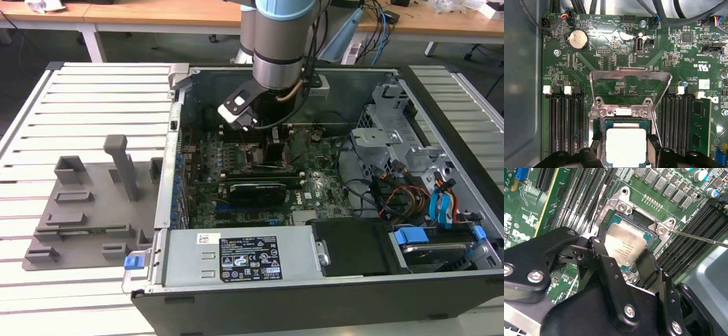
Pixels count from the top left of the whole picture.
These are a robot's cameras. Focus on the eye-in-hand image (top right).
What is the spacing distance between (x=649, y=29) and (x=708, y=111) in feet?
0.347

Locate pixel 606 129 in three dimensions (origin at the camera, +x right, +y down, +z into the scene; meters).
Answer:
(-0.010, 0.047, 0.149)

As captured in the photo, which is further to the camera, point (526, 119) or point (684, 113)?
point (684, 113)

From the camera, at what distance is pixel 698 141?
5.59 inches

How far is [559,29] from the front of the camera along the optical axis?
0.506 feet

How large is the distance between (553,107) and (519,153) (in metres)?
0.051

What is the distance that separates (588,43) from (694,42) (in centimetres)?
12.4

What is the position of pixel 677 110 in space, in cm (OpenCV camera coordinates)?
(7.1, 2.8, 15.8)

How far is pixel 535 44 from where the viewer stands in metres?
0.145

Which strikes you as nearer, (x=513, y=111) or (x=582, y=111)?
(x=513, y=111)

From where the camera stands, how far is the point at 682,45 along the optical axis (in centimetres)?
16.1

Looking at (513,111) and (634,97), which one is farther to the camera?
(634,97)

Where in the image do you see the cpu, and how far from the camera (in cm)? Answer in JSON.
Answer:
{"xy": [626, 147], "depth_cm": 14.2}

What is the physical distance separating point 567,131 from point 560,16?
0.129m

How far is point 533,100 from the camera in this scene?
0.142 m

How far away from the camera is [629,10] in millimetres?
171

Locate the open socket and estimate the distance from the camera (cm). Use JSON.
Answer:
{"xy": [626, 111], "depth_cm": 15.4}

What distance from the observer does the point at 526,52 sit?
0.423 feet

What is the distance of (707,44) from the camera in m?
0.162
